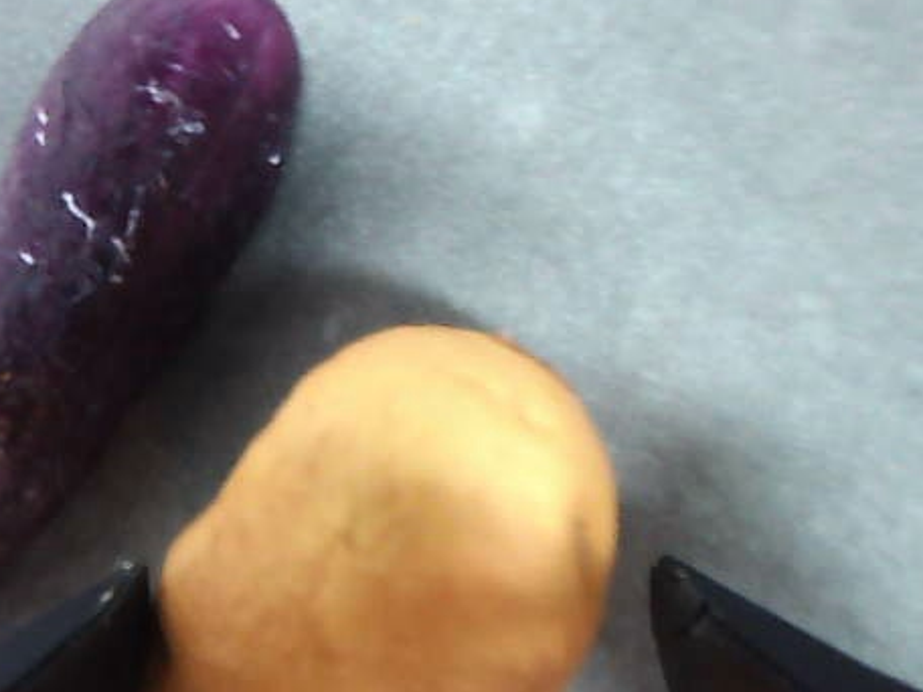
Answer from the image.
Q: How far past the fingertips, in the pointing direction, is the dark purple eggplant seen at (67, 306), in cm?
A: Around 4.5 cm to go.
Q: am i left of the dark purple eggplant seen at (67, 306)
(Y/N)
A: N
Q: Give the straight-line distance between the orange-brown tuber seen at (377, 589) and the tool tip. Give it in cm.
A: My estimate: 2.1 cm.
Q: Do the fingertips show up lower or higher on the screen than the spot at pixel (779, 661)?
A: The fingertips are higher in the frame.
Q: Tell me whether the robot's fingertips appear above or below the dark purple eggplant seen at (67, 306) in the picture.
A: The robot's fingertips appear below the dark purple eggplant seen at (67, 306) in the picture.
